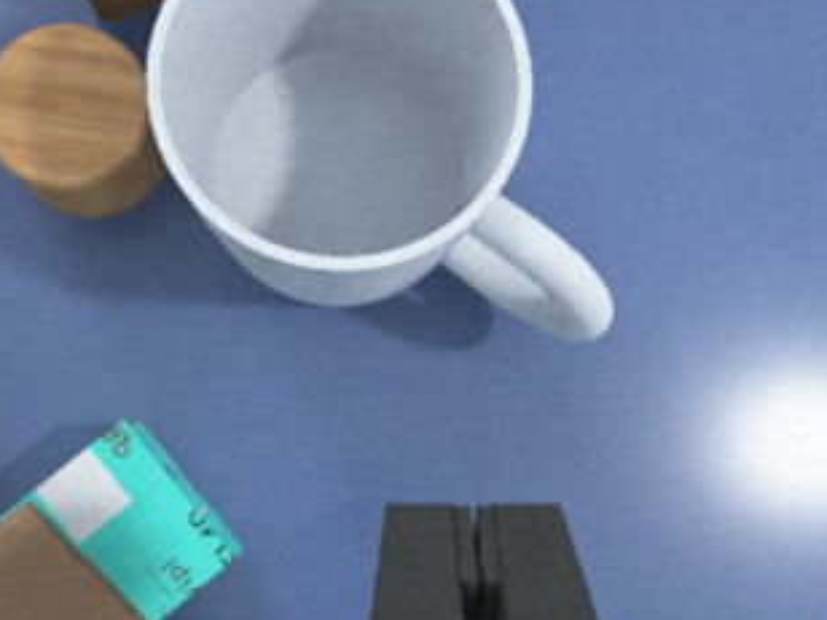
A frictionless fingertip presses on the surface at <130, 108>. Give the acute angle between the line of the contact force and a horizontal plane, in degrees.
90 degrees
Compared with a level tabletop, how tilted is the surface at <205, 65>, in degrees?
87 degrees
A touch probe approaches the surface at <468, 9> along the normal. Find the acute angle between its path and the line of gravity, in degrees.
88 degrees
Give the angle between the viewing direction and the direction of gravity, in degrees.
10 degrees
